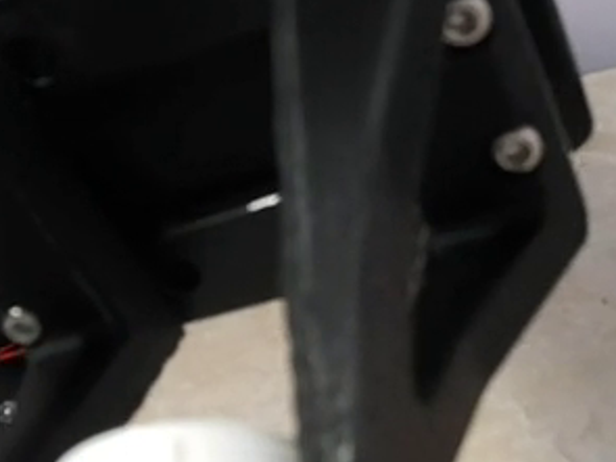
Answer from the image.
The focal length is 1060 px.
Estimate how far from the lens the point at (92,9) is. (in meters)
That's 0.144 m.
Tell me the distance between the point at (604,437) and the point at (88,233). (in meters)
Straight line: 0.346 m.
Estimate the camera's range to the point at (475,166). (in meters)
Estimated at 0.140 m.
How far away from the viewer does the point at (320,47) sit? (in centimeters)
About 11.2 cm.
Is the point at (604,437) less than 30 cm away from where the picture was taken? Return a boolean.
false
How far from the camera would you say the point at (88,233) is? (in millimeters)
Close to 161 mm.
